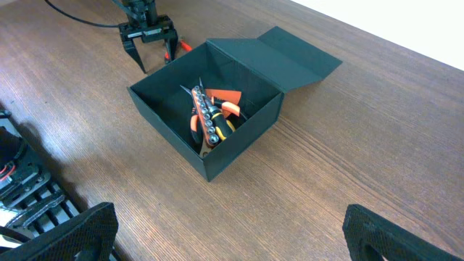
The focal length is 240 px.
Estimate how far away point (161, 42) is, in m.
0.600
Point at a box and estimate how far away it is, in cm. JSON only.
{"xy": [266, 65], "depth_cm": 46.3}
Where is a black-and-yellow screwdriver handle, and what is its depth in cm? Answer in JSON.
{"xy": [222, 125], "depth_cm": 40.4}
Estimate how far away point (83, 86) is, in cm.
51.6
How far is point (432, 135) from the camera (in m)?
0.440
